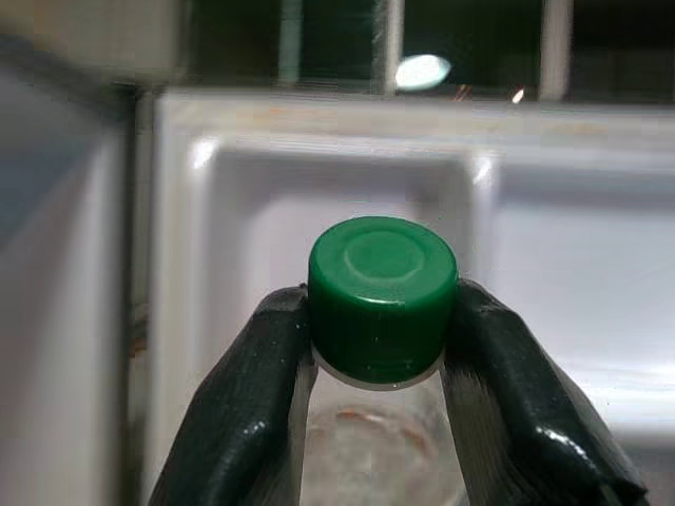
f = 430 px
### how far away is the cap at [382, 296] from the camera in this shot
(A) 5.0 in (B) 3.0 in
B

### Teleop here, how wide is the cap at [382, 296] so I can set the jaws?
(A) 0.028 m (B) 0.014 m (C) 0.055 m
A

